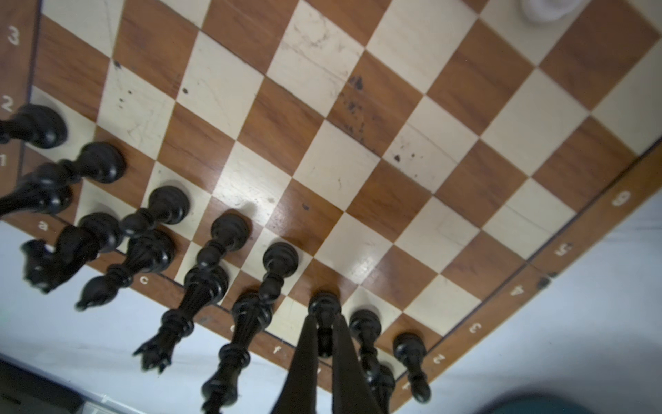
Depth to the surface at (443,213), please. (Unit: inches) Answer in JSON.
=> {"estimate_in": 3.7}
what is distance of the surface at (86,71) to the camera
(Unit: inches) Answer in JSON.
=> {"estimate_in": 3.4}
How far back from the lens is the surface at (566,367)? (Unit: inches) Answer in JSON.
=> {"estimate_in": 5.4}
